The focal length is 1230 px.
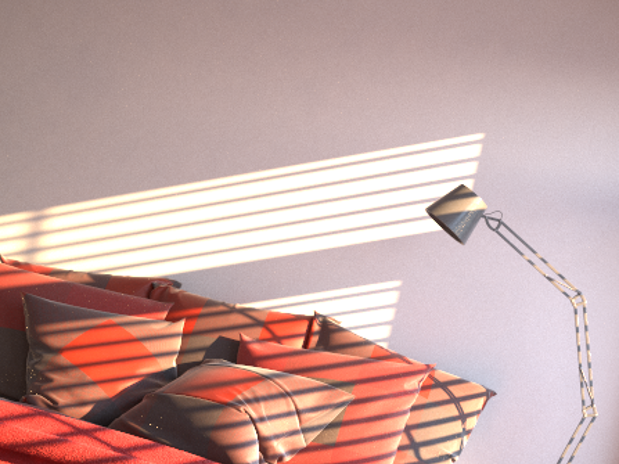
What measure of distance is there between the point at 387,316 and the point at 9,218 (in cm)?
168

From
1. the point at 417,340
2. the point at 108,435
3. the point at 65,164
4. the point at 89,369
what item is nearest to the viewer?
the point at 108,435

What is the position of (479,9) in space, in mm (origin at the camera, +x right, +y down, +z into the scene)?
(678, -879, 4959)

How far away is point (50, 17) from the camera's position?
17.5 feet

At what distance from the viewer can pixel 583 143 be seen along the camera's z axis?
191 inches

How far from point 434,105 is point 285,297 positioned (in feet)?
3.20

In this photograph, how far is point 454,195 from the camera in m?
4.35

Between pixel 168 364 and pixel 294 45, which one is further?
pixel 294 45

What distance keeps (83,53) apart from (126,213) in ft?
2.30

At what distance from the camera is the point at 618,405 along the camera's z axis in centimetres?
474

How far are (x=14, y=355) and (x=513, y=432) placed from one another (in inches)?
76.7

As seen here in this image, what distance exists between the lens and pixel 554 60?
4.89 m

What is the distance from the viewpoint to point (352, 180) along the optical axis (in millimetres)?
5020

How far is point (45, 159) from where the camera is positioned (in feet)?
17.4

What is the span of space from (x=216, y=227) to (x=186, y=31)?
0.82 meters

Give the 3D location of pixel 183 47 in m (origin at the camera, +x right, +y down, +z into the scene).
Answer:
(-0.52, -0.76, 5.20)

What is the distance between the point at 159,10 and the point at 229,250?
3.40 feet

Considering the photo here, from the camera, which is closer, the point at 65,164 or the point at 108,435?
the point at 108,435

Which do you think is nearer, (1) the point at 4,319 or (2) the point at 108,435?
(2) the point at 108,435

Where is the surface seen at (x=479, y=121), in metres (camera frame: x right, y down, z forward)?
(0.68, -0.44, 4.93)

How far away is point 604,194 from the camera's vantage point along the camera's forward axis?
189 inches

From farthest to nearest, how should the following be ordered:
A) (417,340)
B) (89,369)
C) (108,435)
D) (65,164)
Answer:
(65,164)
(417,340)
(89,369)
(108,435)

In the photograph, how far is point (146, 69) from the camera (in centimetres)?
523
